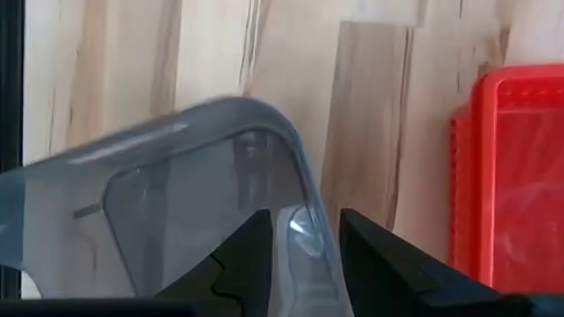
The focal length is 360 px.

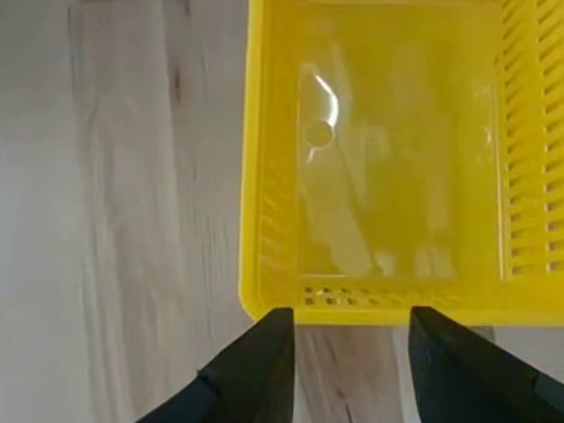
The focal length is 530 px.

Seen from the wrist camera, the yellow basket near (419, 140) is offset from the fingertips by 0.04m right.
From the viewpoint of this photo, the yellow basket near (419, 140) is 0.23m away.
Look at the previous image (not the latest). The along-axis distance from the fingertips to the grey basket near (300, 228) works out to 0.08m.
